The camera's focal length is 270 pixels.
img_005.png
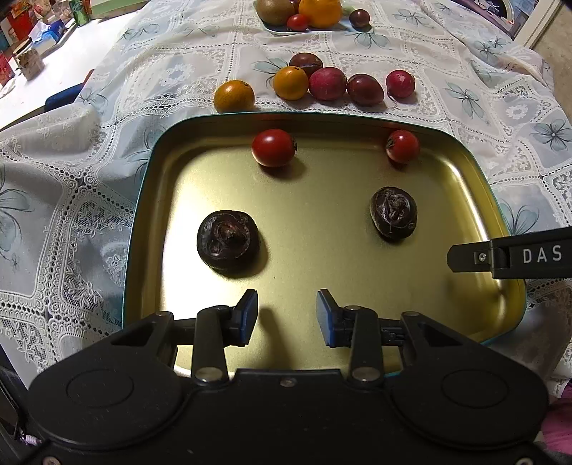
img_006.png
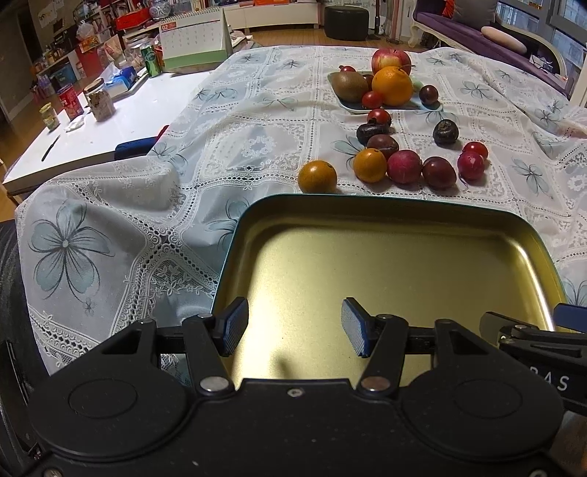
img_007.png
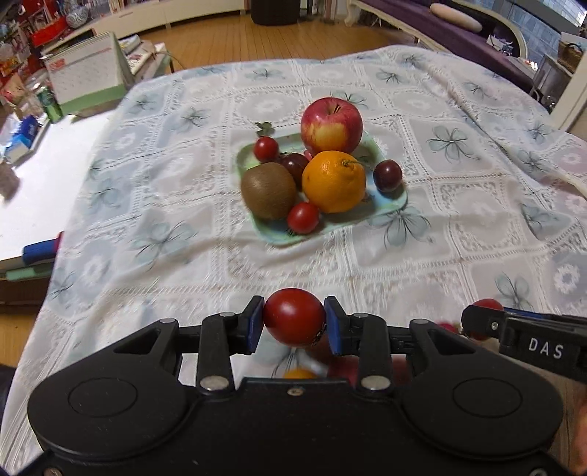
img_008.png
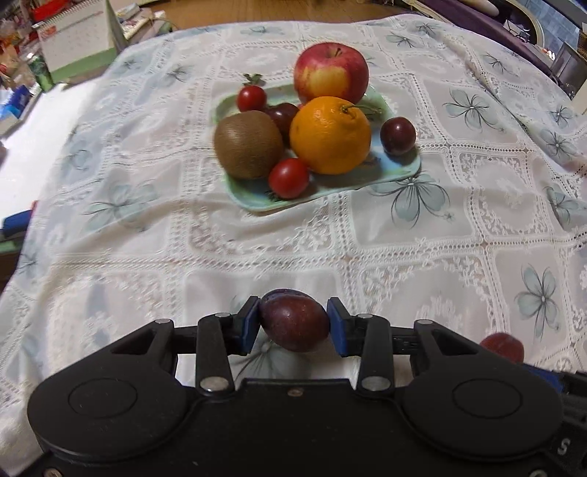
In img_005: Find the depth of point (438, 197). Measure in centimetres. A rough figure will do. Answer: 24 cm
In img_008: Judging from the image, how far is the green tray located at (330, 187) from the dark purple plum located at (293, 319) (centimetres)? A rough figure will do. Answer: 14 cm
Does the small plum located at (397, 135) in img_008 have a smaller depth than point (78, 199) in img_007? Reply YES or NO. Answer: YES
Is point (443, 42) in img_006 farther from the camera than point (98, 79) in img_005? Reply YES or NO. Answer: YES
